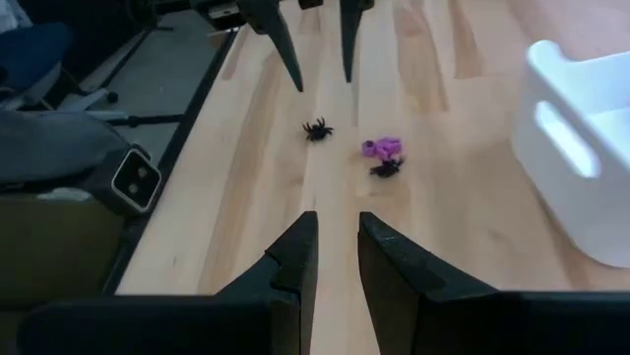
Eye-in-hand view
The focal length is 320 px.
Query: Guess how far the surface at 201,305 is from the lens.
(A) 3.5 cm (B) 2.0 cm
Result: A
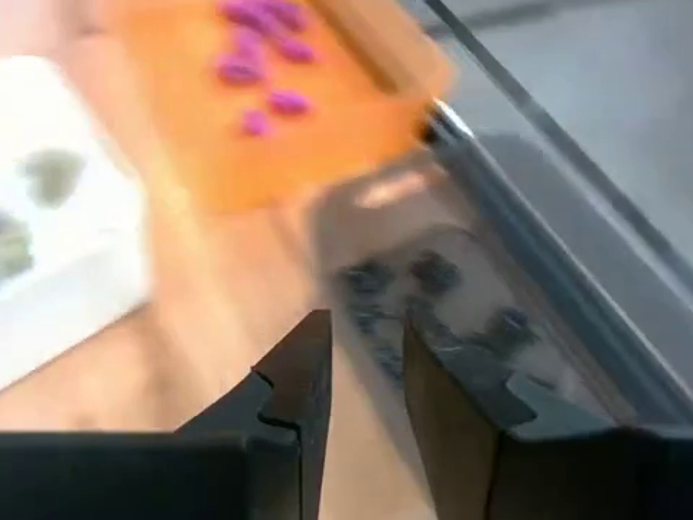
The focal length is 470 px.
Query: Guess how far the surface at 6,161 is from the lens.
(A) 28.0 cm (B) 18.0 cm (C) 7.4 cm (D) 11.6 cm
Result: A
